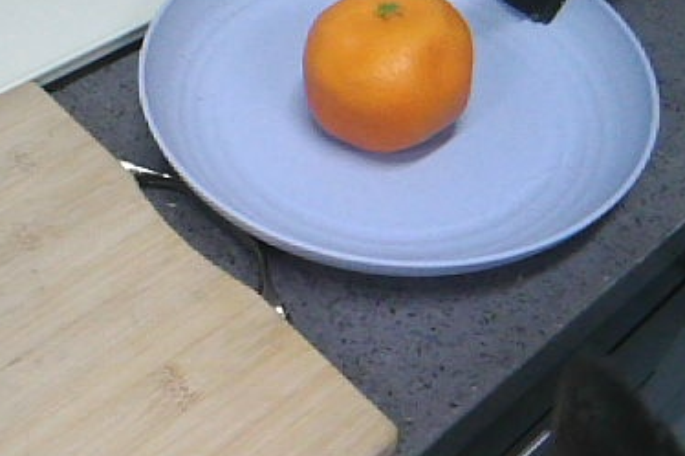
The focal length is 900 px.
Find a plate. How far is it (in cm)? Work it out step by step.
Location: (550, 143)
Opposite edges: (141, 97), (656, 97)
Span in pixels = 656 − 141 = 515 px
Physical span ≈ 21.7 cm
Distance = focal length × physical span / span in pixels = 900 × 21.7 / 515 = 37.9 cm
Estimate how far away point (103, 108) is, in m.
0.427
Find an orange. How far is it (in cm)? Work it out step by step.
Location: (387, 50)
Opposite edges: (304, 67), (473, 67)
Span in pixels = 473 − 304 = 169 px
Physical span ≈ 7.2 cm
Distance = focal length × physical span / span in pixels = 900 × 7.2 / 169 = 38.3 cm
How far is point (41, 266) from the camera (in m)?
0.348
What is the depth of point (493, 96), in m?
0.422
